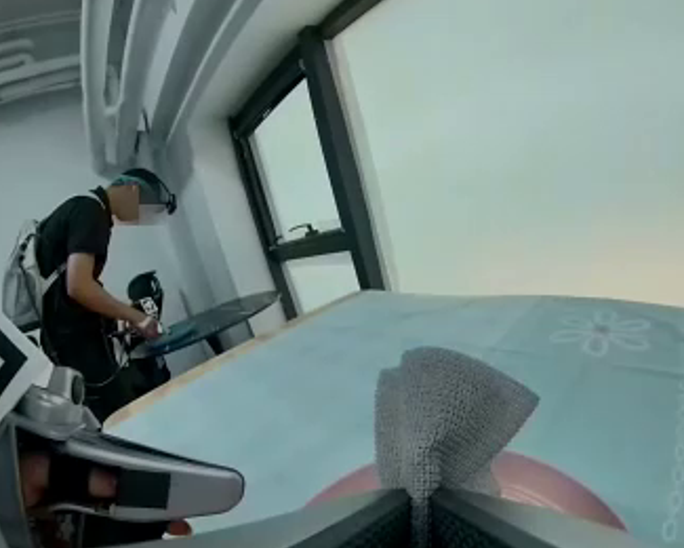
| distance camera to the cloth seen at x=445, y=412 (m) | 0.10 |
| distance camera to pixel x=219, y=230 (m) | 2.02 |
| distance camera to pixel x=184, y=98 (m) | 1.86 |
| distance camera to pixel x=348, y=91 (m) | 1.29 |
| distance camera to pixel x=182, y=334 (m) | 1.45 |
| distance camera to pixel x=411, y=256 (m) | 1.27 |
| estimated 3D distance, pixel x=219, y=230 to the cloth seen at x=445, y=412 (m) | 2.10 |
